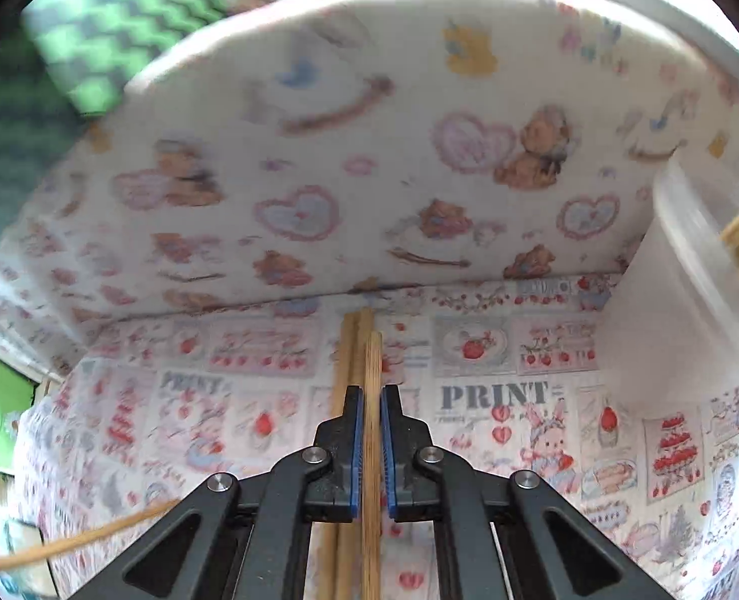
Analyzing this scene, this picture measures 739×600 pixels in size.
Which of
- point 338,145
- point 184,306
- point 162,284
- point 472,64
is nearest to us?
point 472,64

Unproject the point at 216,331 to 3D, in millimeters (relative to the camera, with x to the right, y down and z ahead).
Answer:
(-98, 19, 180)

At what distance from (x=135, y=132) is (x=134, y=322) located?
185 mm

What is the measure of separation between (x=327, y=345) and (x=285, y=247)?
0.184 ft

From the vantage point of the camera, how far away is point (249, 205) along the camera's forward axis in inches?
4.54

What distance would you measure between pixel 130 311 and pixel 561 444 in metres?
0.292

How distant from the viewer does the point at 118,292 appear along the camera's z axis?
16.4cm

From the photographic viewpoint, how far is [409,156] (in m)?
0.098

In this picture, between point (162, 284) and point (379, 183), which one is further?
point (162, 284)

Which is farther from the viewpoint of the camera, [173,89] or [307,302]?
[307,302]

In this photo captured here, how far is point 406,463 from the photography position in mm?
76

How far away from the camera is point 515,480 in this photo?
0.211 ft

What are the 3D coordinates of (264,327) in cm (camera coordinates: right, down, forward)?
(-6.2, 1.6, 17.5)

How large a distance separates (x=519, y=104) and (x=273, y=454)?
0.586 feet

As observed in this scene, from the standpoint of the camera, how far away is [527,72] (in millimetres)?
64

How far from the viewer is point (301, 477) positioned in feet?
0.227

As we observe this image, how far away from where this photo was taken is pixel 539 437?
0.116 m

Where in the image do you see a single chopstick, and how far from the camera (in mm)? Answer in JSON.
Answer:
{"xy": [373, 363], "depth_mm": 140}

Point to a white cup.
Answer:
(673, 297)
